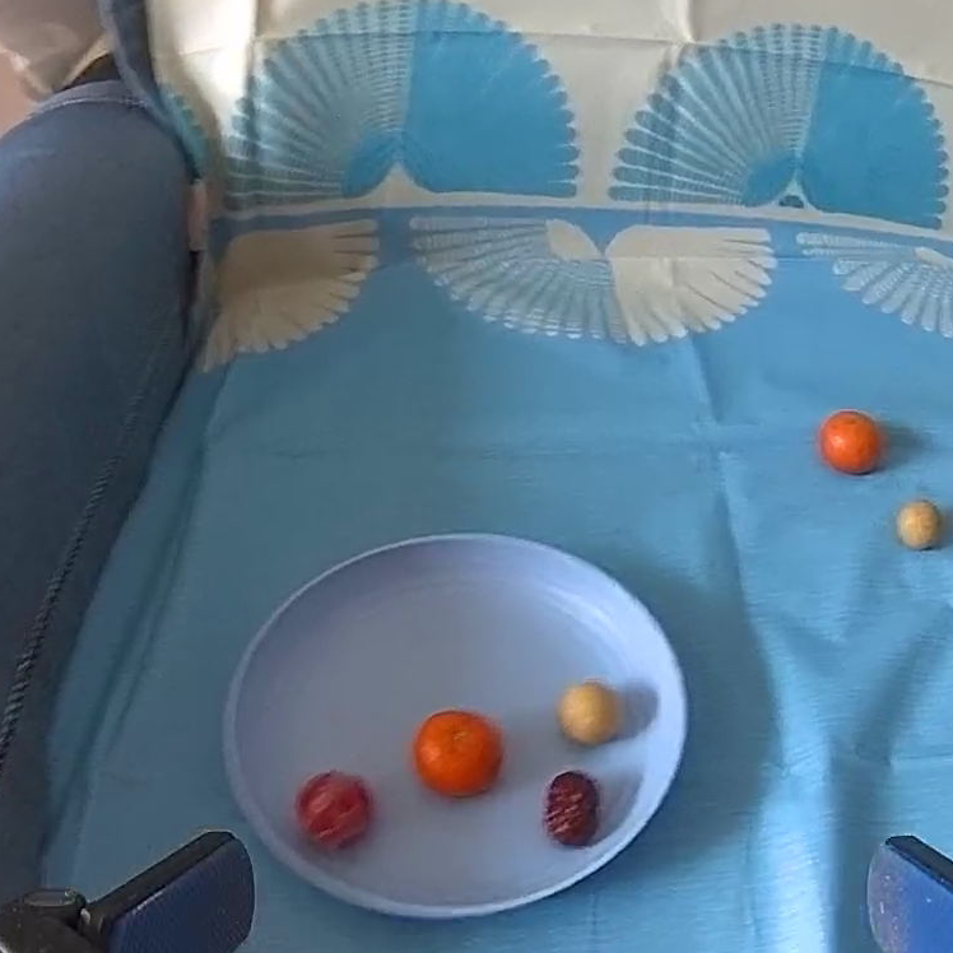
Let's figure out how wide the pale blue plate seen at column 478, row 622 is. Report lengths in cm. No need to be exact. Reply in plain English. The pale blue plate seen at column 478, row 622: about 20 centimeters.
At what distance from the camera does the pale blue plate seen at column 478, row 622 appear, in cm? No need to be exact. Reply in plain English. That's 45 centimeters.
